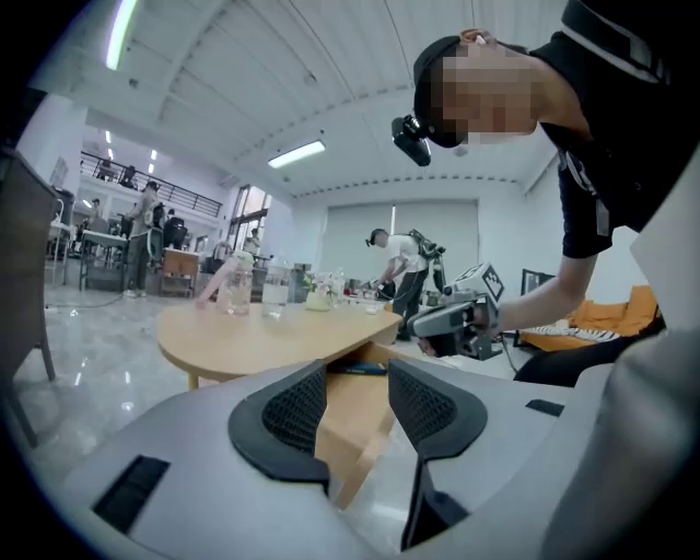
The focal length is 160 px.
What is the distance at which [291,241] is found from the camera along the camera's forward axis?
4.316 metres

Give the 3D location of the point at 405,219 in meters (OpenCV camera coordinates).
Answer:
(1.078, -1.284, 3.383)

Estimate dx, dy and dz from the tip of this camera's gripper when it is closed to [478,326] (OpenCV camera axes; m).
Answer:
(0.198, 0.027, 0.125)

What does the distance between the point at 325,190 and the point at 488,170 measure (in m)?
3.617

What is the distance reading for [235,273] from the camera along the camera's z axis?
0.416 metres

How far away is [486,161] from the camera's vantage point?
6.559 feet

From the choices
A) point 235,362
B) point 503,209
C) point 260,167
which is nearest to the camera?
point 235,362

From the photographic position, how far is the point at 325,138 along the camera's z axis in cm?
221.7

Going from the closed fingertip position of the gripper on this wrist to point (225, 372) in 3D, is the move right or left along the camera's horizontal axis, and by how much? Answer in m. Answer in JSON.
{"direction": "left", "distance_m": 0.170}

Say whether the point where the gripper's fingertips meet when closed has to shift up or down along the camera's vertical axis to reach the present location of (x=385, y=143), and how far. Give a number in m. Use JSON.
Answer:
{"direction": "up", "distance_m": 2.232}

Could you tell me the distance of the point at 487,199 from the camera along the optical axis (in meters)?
2.510

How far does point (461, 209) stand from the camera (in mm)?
2895

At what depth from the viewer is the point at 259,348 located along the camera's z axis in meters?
0.255

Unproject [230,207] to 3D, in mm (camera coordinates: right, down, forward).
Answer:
(-5828, -3349, 6337)

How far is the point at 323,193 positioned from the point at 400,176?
6.687 feet

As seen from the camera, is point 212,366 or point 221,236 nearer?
point 212,366

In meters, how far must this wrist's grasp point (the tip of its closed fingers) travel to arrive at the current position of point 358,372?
0.366

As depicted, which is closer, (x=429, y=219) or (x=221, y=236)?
(x=429, y=219)

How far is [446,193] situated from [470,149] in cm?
101.1

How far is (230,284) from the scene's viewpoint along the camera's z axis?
1.354 feet

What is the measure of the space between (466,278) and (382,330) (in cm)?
34.8

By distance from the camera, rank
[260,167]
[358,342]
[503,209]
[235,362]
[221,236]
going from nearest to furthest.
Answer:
1. [235,362]
2. [358,342]
3. [503,209]
4. [260,167]
5. [221,236]

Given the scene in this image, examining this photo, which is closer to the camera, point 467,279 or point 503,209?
point 467,279

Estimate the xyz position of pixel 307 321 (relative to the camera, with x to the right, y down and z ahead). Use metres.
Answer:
(-0.152, 0.136, 0.514)

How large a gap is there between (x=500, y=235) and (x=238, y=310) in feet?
12.196

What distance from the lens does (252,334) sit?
1.016ft

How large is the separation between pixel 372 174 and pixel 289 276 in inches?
133.58
